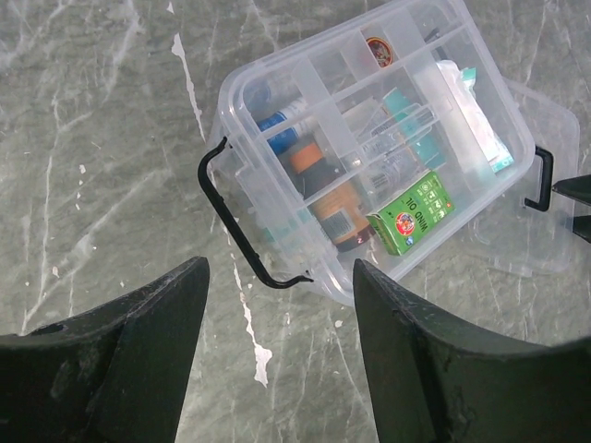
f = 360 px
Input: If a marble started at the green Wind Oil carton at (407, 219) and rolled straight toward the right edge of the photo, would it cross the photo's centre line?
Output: no
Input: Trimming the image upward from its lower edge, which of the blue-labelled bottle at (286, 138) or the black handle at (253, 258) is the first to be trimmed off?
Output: the black handle
